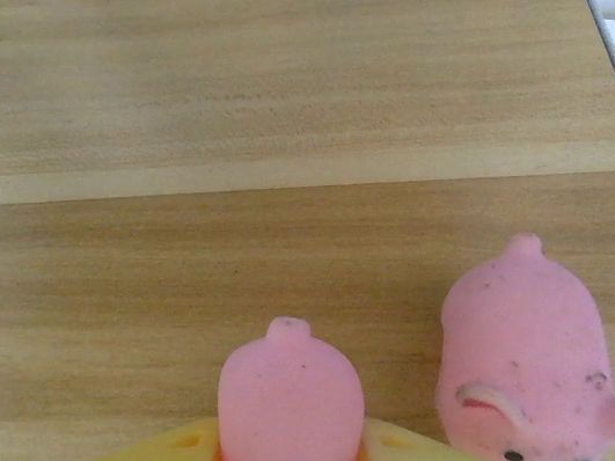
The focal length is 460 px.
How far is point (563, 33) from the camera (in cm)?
14.5
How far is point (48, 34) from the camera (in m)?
0.16
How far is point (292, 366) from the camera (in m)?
0.08
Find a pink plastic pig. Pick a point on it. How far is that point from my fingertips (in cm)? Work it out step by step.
Where the fingertips would meet: at (291, 440), depth: about 9.4 cm
Pink plastic pig: at (288, 422), depth: about 7.6 cm
Ahead = object depth - fingertip depth = 7.6 - 9.4 = -1.8 cm
Right of the fingertips: about -0.1 cm
Down from the fingertips: about -1.0 cm
Total distance = sqrt(ahead^2 + right^2 + down^2) = sqrt((-1.8)^2 + (-0.1)^2 + (-1.0)^2) = 2.1 cm
